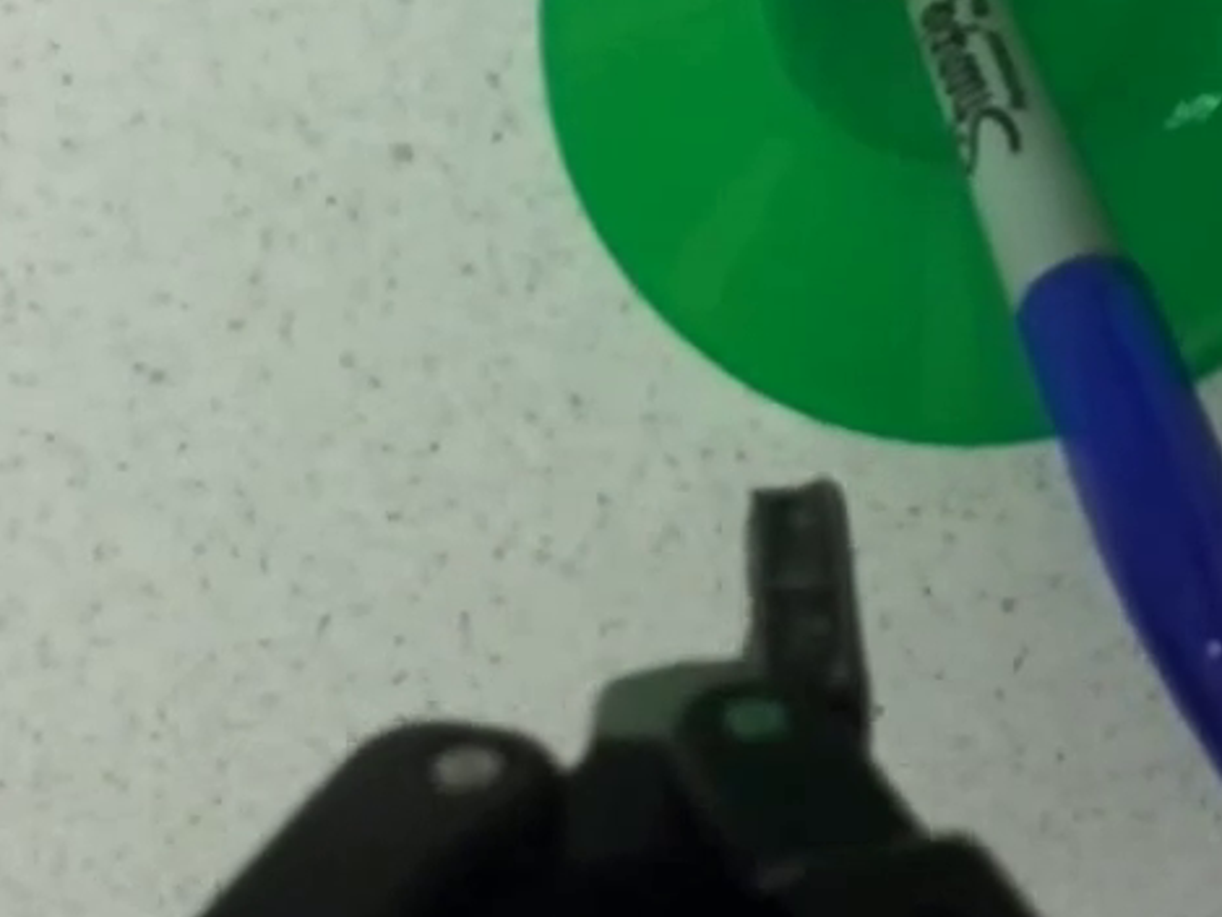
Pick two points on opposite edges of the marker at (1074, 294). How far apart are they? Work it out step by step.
Physical span ≈ 1.2 cm
Edges: (1014, 318), (1138, 269)
Apparent span = √((1138 - 1014)² + (318 - 269)²) = 133 px
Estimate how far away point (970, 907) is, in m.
0.10
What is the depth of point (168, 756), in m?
0.29
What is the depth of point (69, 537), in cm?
28.1
